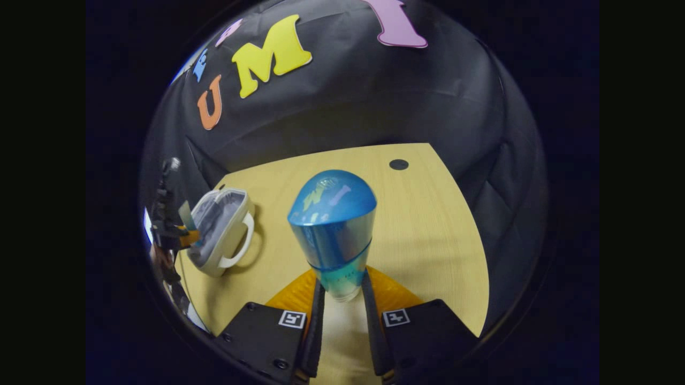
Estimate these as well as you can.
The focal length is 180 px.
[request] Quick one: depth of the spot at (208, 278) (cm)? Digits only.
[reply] 34.1
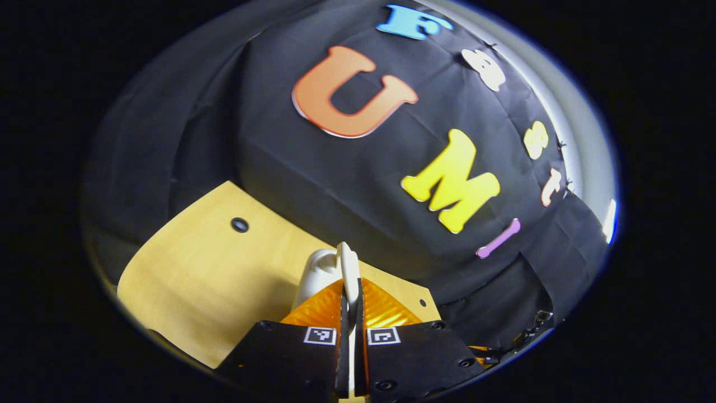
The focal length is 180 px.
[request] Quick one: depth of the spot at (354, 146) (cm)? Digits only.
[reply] 42.8
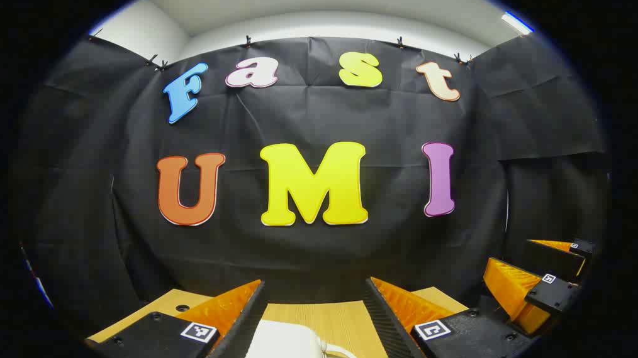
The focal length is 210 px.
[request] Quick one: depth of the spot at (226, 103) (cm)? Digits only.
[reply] 61.1
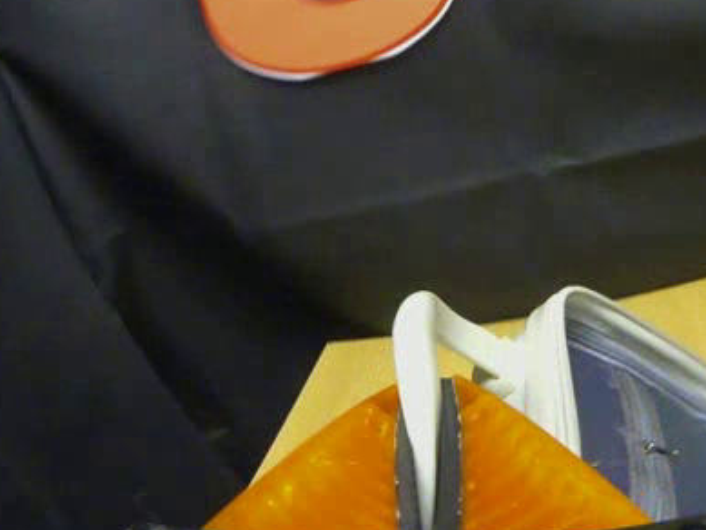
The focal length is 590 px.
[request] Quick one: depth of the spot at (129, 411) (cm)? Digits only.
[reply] 63.1
